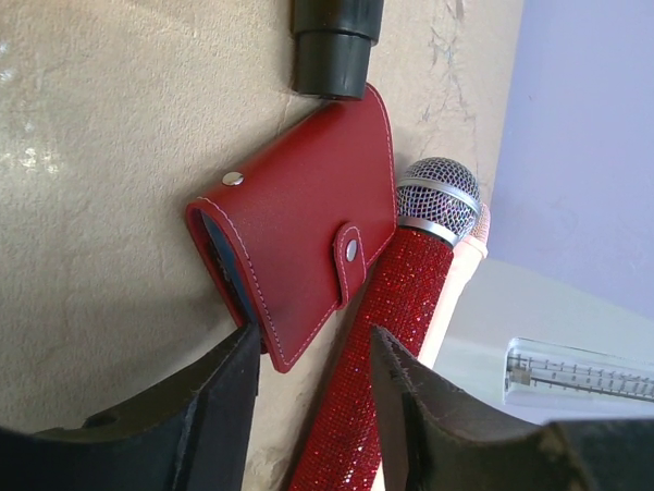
**Question:** To protect a centred gripper from the red glittery microphone @ (x=436, y=189), on which side should a bumper pad go, left or right?
**Answer:** Right.

**Question:** Going straight to the red glittery microphone @ (x=436, y=189) from the wallet @ (x=294, y=225), does the wrist move toward the image's right or left side?
**Answer:** Right.

**Question:** If they were exactly equal in size, which would fill more of the frame: the wallet @ (x=294, y=225) or the red glittery microphone @ (x=436, y=189)?
**Answer:** The wallet.

